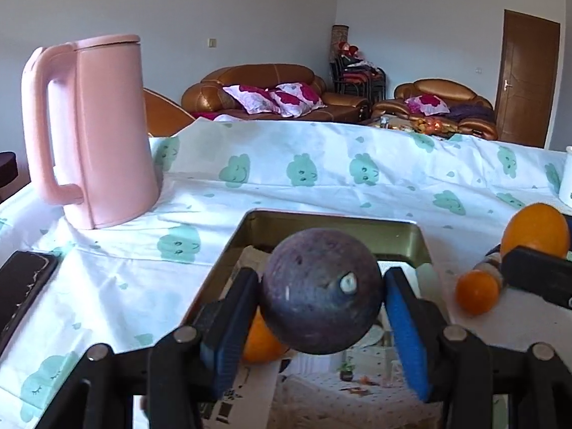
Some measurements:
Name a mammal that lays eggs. The platypus is a mammal that lays eggs.
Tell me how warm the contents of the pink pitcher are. I can't tell the temperature of anything inside the pitcher from a photo.
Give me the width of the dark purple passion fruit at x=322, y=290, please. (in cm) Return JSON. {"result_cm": 4.4}
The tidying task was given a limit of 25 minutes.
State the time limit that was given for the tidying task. 25 minutes
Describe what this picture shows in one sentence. A gripper holds a round dark purple fruit above a metal tray on a patterned white cloth, with a pink pitcher, orange fruit and brown sofas also in view.
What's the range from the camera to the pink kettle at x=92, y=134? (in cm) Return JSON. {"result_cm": 25.9}
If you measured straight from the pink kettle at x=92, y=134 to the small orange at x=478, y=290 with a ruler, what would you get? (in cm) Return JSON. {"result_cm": 39.3}
